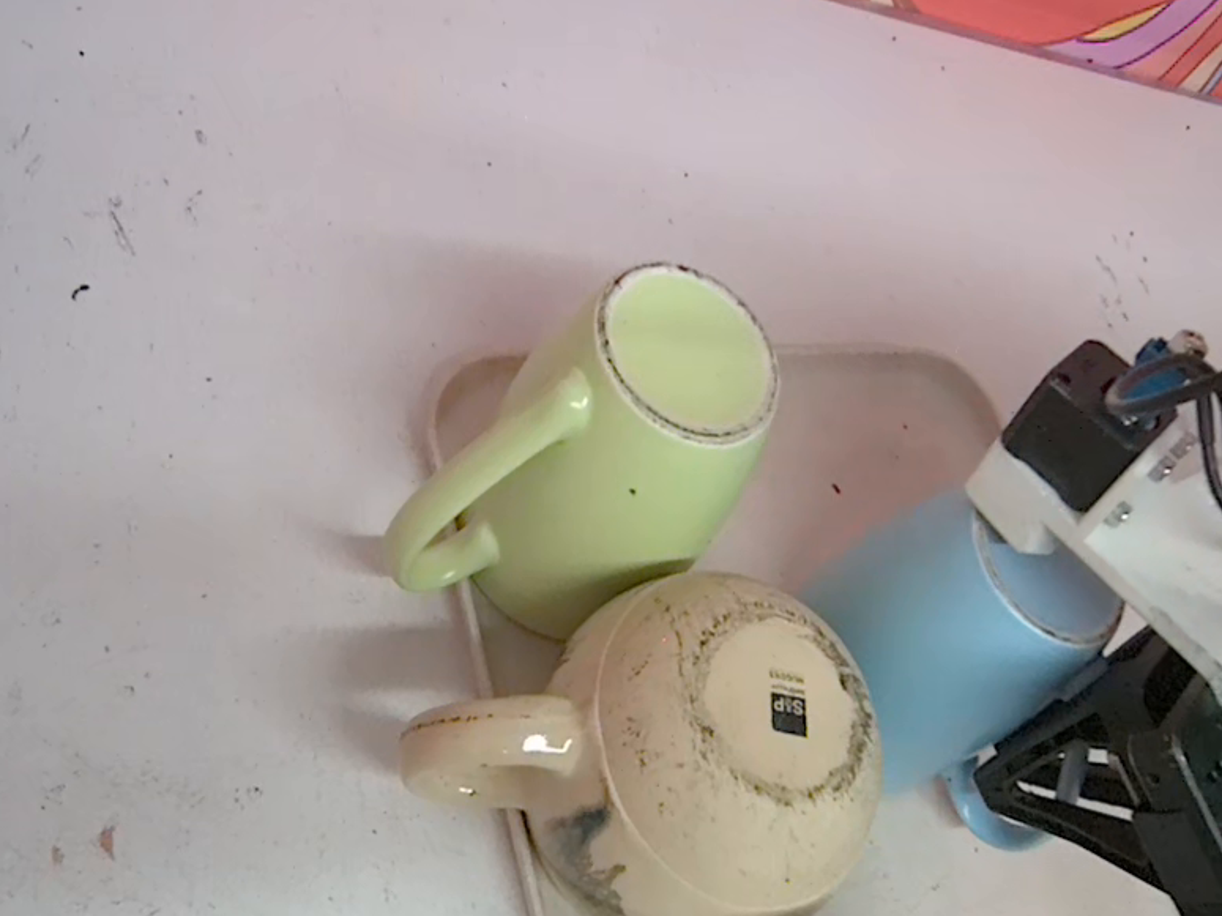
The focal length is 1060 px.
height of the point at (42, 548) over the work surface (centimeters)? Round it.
0 cm
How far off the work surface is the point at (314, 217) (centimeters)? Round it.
0 cm
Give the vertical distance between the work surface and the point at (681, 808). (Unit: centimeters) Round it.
8 cm
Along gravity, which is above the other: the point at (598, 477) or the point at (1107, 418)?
the point at (1107, 418)
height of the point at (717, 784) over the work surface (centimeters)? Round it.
9 cm
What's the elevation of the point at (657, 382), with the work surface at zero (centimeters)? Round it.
11 cm
